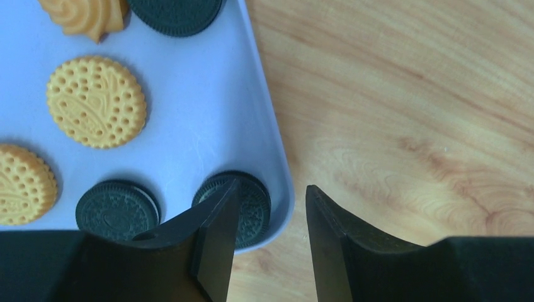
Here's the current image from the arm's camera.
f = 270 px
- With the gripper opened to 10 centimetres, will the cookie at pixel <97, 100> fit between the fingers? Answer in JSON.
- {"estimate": true}
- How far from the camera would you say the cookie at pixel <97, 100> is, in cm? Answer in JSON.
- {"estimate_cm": 13.8}
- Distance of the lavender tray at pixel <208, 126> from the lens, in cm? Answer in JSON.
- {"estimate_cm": 15.4}
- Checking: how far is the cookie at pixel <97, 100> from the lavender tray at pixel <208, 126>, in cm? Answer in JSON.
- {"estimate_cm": 5.7}
